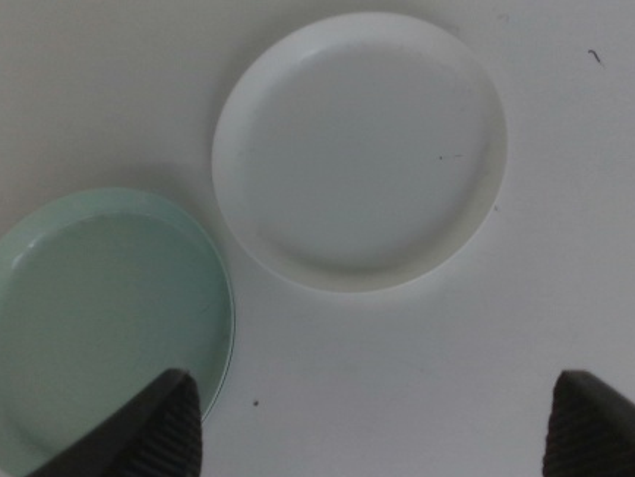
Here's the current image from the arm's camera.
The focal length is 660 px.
how far do I still have to push forward to be even with the green bowl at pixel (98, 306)
No need to be exact. Tell me briefly. Answer: That'd be 30 cm.
How far to the left or right of where the gripper is pointing is the green bowl? No need to be exact. Tell me briefly. Answer: 17 cm to the left, roughly.
